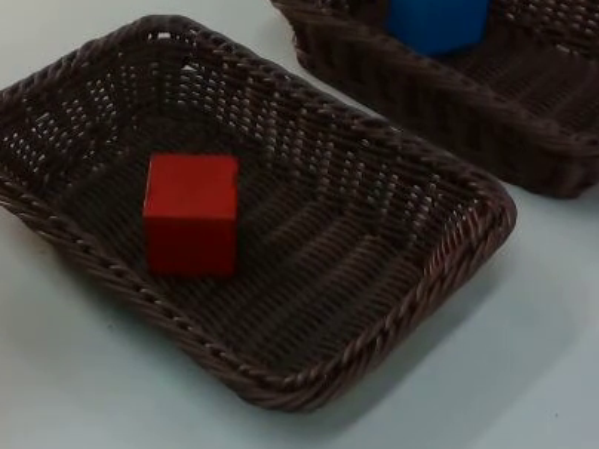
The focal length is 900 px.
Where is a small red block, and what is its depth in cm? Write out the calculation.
Location: (190, 212)
Opposite edges: (188, 275), (192, 155)
Apparent size = sqrt((192 - 188)^2 + (275 - 155)^2) = 120 px
True size ≈ 6.7 cm
Depth = focal length * true size / apparent size = 900 * 6.7 / 120 = 50.2 cm
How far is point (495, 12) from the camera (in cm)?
67.6
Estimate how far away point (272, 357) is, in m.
0.473
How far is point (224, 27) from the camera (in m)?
0.705
